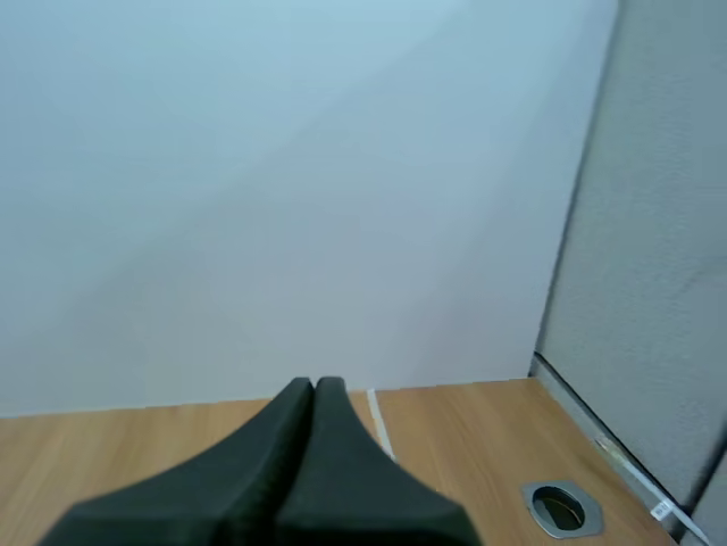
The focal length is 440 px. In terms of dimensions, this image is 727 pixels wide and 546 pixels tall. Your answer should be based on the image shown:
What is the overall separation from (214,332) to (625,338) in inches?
19.75

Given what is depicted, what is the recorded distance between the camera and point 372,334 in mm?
611

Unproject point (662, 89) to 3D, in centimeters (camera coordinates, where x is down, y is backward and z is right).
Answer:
(-18.9, -43.9, 29.7)

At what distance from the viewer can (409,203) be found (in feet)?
1.78

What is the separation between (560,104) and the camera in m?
0.53

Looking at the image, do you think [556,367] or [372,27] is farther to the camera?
[556,367]

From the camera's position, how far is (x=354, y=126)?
0.49 metres

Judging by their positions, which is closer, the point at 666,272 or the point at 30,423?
the point at 666,272

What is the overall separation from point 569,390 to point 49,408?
0.70 m

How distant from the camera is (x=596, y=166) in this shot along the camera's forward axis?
533 mm

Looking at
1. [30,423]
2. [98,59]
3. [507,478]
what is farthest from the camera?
[30,423]

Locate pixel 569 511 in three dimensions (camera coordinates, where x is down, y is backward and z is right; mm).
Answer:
(261, -485, 224)

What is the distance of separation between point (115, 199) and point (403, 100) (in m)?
0.33

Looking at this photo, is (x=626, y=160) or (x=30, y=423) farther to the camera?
(x=30, y=423)

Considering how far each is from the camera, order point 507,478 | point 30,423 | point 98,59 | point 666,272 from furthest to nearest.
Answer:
point 30,423, point 507,478, point 666,272, point 98,59

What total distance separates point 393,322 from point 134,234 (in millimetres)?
338

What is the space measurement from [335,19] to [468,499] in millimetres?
536

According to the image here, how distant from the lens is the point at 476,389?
68.1 centimetres

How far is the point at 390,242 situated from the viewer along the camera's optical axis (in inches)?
22.02

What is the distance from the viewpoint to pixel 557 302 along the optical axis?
634mm

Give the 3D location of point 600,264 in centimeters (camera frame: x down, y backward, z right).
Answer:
(-1.5, -54.5, 28.9)

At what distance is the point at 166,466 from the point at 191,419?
84 millimetres

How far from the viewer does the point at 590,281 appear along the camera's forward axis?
566 millimetres
